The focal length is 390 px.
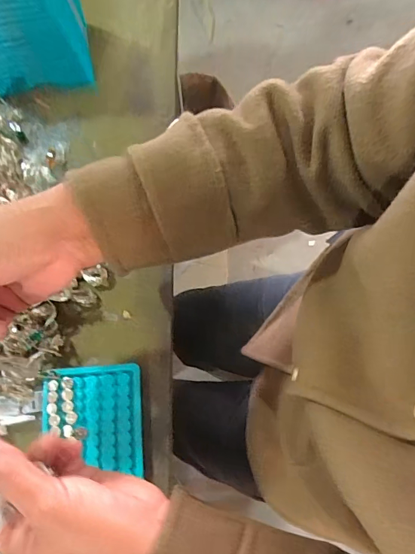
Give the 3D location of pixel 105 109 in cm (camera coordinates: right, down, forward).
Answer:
(-12.2, -18.6, 52.7)

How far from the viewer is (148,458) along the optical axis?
340 mm

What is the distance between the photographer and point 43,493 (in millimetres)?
195

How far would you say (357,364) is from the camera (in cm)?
26.7

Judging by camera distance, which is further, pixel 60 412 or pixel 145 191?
pixel 60 412

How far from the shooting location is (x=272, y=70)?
1.59 metres

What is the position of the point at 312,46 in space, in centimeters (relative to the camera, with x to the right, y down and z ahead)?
(36.5, -75.0, 155.6)

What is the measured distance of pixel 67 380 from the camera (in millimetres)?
371

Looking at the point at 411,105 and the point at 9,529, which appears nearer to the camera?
the point at 9,529

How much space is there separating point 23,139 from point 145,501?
43.7 centimetres

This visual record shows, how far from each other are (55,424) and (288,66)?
1.55 meters

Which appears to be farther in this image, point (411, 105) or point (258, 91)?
point (258, 91)

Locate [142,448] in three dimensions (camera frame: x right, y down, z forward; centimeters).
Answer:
(-6.2, 16.5, 34.3)

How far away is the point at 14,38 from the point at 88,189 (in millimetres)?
310

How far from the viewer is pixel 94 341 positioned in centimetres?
39.9

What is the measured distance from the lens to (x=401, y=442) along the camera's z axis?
0.712 ft

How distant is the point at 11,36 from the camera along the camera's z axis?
0.48 meters

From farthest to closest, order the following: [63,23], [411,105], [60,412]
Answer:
[63,23] > [60,412] > [411,105]

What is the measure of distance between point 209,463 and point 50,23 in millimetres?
550

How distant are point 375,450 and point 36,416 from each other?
0.31 metres

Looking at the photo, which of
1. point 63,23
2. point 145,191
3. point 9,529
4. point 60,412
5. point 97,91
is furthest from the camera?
point 97,91

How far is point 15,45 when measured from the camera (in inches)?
19.31

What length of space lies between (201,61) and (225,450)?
53.12 inches
